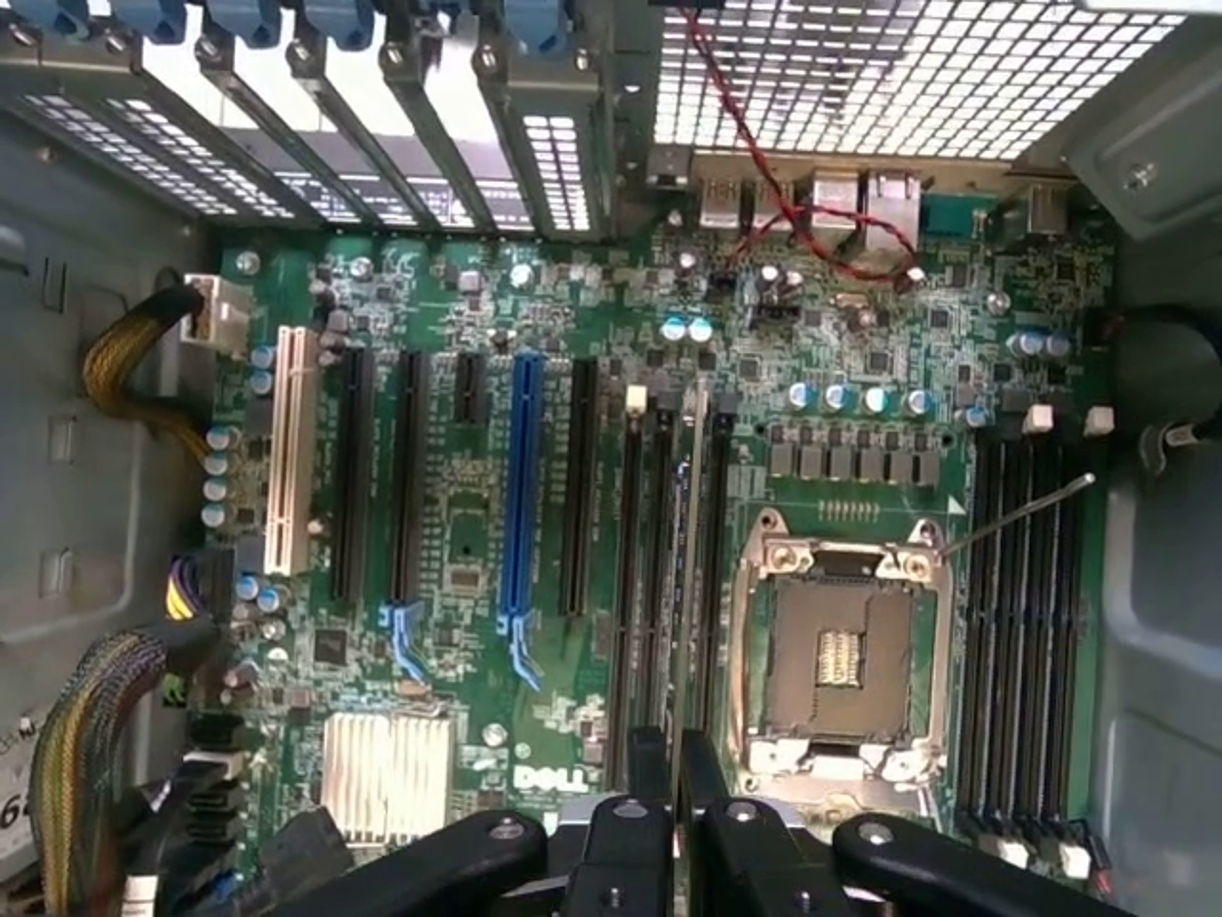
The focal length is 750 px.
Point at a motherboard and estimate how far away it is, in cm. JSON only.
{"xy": [545, 497], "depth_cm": 27.2}
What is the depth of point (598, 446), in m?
0.271
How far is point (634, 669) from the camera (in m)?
0.268
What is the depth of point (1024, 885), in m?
0.082
